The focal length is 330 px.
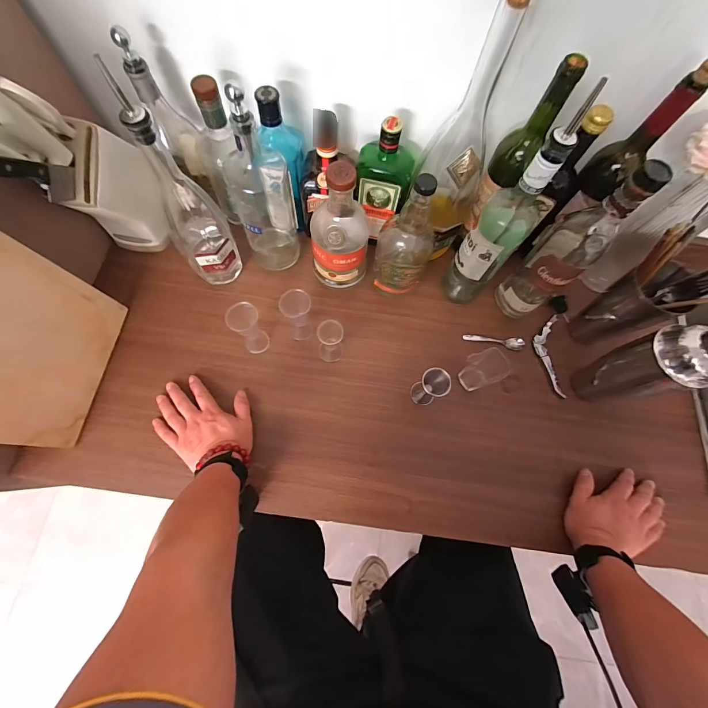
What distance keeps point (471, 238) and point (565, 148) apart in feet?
0.514

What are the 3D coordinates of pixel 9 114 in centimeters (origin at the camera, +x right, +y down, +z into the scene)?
(-37.2, -25.8, 35.3)

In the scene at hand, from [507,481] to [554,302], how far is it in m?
0.342

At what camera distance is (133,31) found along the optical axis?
44.1cm

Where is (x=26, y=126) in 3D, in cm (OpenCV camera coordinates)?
(-37.2, -25.9, 37.2)

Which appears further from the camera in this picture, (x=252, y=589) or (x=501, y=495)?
(x=501, y=495)

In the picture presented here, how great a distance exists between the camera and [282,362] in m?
0.565

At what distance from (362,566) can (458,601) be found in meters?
0.436

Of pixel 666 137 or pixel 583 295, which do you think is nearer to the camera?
pixel 666 137

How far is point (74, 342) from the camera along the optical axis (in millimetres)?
487

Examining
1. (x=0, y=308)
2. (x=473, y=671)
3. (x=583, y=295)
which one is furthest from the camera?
(x=583, y=295)

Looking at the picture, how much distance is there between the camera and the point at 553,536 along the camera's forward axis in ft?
1.610

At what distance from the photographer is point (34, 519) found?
1085 mm

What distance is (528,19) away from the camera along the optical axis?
380 mm

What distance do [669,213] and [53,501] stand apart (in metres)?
1.781

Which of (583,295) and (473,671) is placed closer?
(473,671)

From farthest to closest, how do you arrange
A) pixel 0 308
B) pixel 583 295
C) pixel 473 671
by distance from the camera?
pixel 583 295, pixel 473 671, pixel 0 308

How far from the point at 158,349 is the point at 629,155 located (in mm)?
764

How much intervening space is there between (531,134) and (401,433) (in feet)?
1.516

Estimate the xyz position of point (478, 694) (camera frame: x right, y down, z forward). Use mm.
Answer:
(162, 445, 427)

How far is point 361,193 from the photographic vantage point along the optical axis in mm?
534

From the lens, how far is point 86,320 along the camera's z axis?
1.634 ft

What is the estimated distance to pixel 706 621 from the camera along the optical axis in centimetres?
119.1
